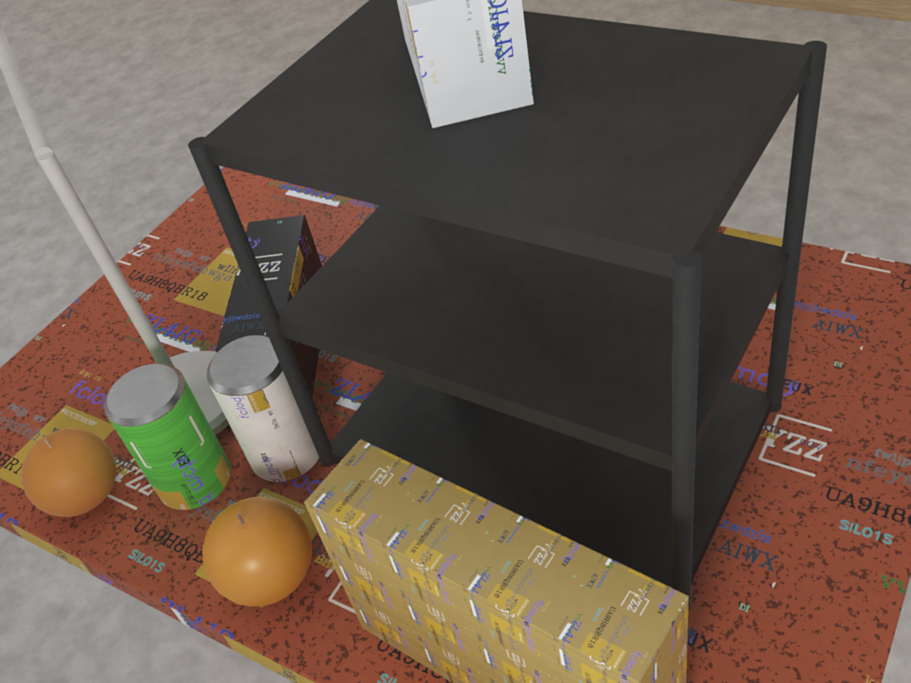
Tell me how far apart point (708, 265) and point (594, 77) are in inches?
6.83

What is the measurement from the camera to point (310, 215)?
1.094 metres

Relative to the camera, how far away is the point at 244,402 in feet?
2.435

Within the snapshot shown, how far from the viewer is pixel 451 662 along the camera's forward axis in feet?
2.091

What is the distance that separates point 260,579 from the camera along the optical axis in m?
0.689

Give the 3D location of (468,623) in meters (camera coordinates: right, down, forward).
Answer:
(0.008, 0.169, 0.567)

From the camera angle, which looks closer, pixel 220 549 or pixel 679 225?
pixel 679 225

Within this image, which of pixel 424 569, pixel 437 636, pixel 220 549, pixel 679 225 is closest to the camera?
pixel 679 225

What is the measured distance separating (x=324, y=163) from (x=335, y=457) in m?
0.331

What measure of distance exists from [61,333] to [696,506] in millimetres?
687

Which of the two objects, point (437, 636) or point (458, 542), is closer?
point (458, 542)

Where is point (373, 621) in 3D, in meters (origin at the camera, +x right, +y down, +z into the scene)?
(-0.059, 0.201, 0.680)

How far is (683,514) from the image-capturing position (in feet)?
1.932

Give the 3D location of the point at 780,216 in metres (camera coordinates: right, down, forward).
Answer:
(0.782, -0.300, 2.271)

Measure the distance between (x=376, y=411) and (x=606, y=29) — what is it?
0.386 metres

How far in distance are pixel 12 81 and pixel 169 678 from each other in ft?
4.180

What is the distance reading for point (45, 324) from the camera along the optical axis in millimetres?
2429

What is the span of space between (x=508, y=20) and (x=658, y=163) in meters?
0.117

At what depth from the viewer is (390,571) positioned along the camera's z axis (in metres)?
0.587

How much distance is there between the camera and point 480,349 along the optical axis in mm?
652

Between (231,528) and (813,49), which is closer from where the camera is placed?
(813,49)

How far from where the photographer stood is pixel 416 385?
0.856 metres

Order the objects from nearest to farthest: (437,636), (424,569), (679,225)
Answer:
(679,225) < (424,569) < (437,636)
